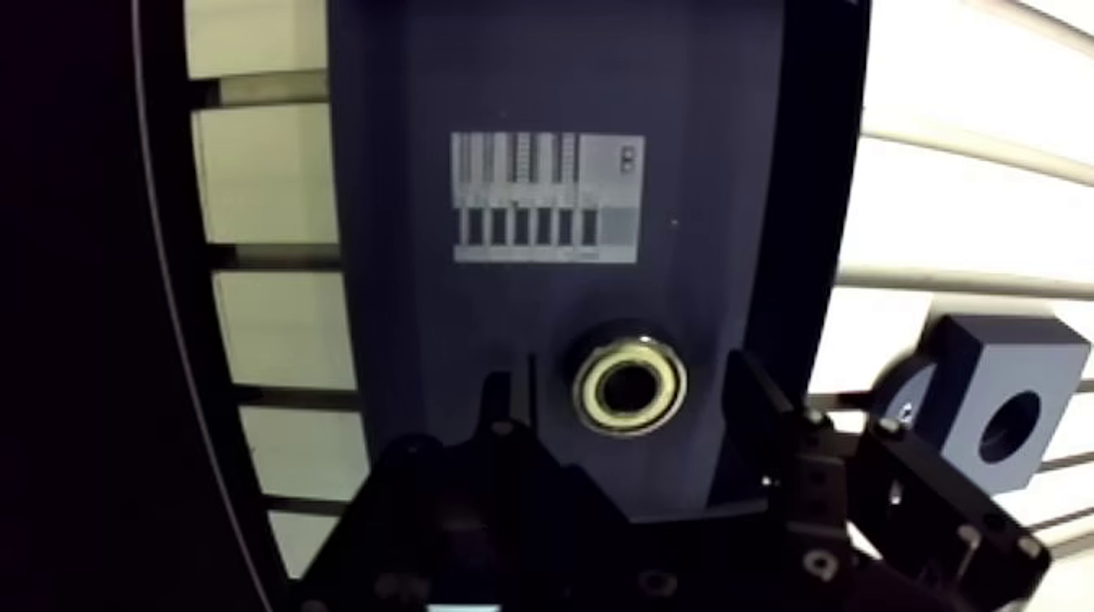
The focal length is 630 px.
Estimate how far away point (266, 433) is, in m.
0.202
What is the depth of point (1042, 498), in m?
0.247
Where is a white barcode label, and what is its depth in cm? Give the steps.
Location: (544, 183)
Opposite edges: (453, 197), (640, 197)
Size in the image = 640 - 453 = 187 px
True size ≈ 4.9 cm
Distance = focal length × true size / size in the image = 630 × 4.9 / 187 = 16.5 cm
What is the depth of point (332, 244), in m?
0.177
